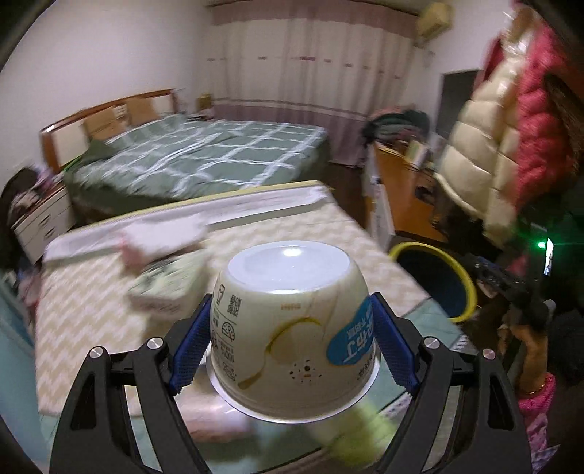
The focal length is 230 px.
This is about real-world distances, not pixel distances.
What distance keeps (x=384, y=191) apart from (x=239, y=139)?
1105mm

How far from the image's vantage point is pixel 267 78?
8.212 ft

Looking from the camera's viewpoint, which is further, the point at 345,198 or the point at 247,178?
the point at 345,198

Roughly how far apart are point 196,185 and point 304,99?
8.059ft

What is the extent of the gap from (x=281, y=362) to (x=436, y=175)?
32.07 inches

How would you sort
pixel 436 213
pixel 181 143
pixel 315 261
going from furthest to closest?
pixel 181 143, pixel 436 213, pixel 315 261

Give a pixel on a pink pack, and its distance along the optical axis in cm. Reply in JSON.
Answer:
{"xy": [146, 248], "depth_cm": 24.9}

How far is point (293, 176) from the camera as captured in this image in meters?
1.07

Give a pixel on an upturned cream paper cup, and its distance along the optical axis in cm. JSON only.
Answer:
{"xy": [292, 328], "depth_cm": 7.6}

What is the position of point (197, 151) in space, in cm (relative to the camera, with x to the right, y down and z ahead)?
(-58.8, -56.8, 126.2)

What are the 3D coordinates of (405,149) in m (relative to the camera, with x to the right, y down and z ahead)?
(0.989, -0.778, 1.627)

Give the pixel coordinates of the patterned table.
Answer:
(91, 310)

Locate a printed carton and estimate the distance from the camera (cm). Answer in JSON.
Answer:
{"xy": [164, 288], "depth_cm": 20.0}

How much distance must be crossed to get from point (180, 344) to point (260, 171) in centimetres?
101.2

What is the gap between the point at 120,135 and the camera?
1.46m

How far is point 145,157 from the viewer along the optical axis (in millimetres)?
1176

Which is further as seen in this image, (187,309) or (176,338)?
(187,309)

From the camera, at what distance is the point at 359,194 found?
91.65 inches

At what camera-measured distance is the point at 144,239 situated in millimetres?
268

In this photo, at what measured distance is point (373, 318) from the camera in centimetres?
9.9

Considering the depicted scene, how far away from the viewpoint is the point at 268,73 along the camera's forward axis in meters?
2.45
